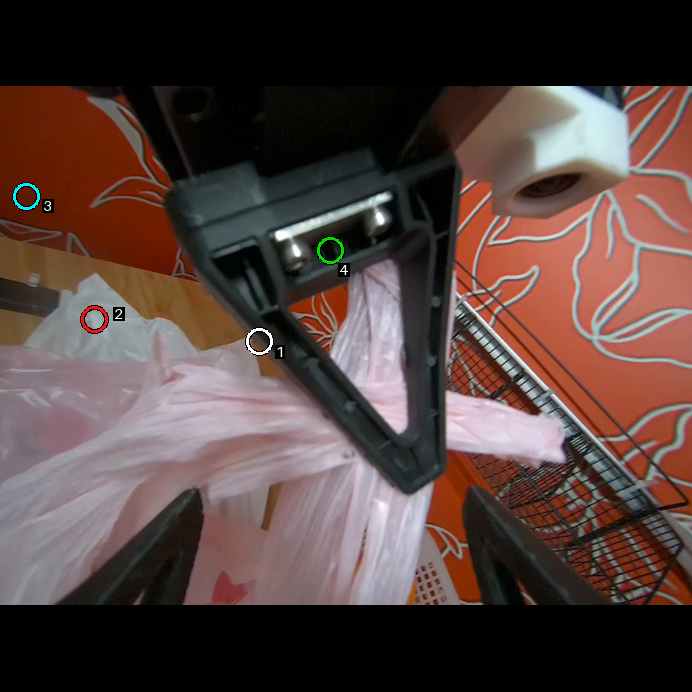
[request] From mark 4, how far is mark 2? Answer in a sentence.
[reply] The vector from mark 4 to mark 2 has a length of 51.0 cm.
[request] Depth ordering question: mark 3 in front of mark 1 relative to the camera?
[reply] no
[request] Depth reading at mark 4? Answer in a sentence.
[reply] From the lens, mark 4 is about 7.5 cm away.
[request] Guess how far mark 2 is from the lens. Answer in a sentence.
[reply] Mark 2 lies at roughly 42.0 cm from the camera.
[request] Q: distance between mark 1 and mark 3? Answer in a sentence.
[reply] The direct distance between mark 1 and mark 3 works out to 66.1 cm.
